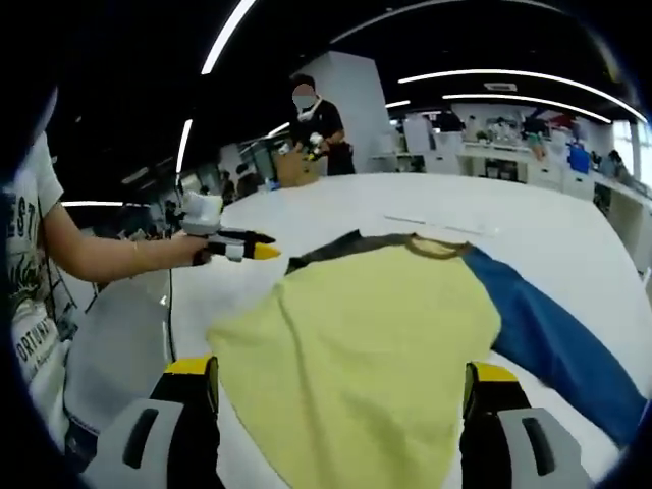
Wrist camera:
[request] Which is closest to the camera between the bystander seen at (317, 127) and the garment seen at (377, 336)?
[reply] the garment
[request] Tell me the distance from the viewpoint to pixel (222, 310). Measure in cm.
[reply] 35.4 cm
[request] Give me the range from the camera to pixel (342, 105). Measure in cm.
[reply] 239.3 cm
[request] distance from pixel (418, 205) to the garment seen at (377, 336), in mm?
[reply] 486 mm
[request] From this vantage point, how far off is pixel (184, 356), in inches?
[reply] 10.5 in
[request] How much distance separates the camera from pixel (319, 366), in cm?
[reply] 21.4 cm
